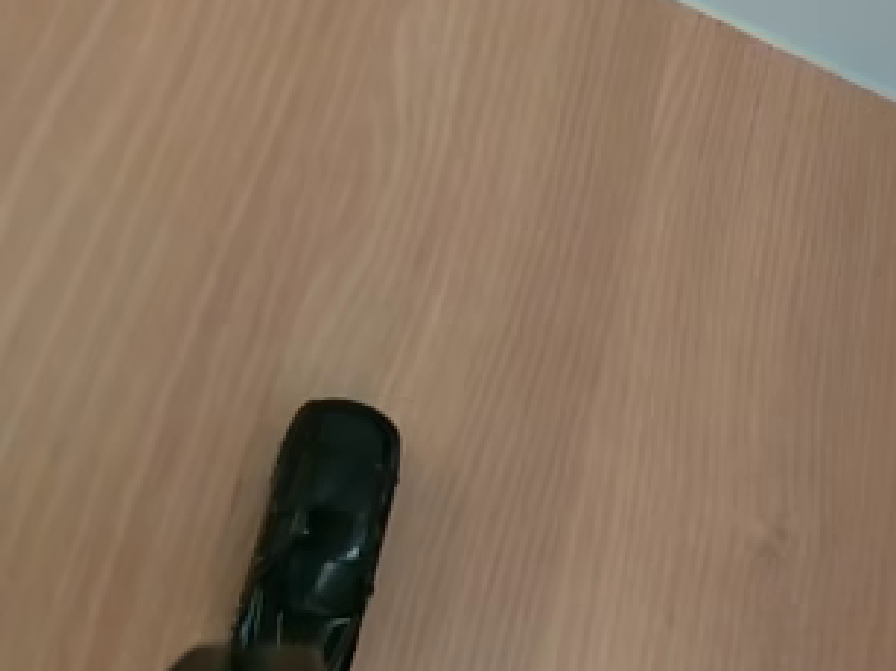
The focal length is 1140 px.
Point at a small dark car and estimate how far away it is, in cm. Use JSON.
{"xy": [331, 517], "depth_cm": 25.4}
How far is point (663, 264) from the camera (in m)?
0.33
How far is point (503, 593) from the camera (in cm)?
28.2
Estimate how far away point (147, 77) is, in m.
0.30
